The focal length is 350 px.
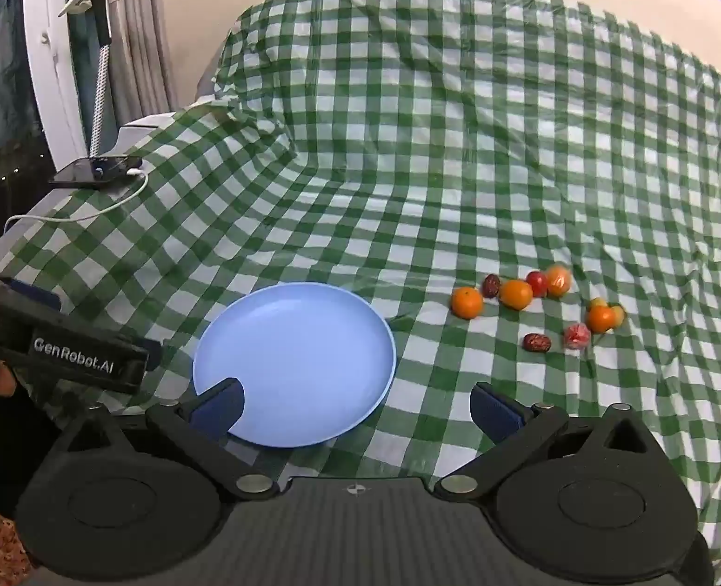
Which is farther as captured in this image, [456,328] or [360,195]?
[360,195]

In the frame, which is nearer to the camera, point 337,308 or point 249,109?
point 337,308

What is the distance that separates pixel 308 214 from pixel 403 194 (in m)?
0.173

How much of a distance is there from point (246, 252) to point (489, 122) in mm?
478

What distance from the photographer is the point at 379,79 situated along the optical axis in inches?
22.59

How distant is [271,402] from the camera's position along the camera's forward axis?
1.012 feet

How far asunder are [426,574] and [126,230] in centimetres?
45.5

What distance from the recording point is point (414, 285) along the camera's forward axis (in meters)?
0.436

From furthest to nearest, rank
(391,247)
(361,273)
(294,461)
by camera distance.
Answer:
(391,247) → (361,273) → (294,461)

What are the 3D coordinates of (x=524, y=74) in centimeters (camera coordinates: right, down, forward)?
(30.4, -40.7, 49.7)

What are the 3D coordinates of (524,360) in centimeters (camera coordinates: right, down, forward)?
(17.6, 7.2, 34.0)

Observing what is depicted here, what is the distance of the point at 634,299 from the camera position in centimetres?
39.8

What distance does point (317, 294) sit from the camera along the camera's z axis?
0.397 m

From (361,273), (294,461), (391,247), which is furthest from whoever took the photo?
(391,247)

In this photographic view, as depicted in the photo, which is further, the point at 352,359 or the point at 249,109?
the point at 249,109

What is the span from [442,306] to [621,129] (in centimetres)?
53.3

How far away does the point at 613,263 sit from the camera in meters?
0.449

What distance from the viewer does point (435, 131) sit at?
58.5 cm

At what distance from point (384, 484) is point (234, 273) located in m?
0.429

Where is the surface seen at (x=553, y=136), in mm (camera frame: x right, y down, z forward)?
(357, -292, 525)

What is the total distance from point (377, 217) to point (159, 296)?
1.136 feet

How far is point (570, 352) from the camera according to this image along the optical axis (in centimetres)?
34.3

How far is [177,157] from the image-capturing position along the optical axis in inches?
17.57
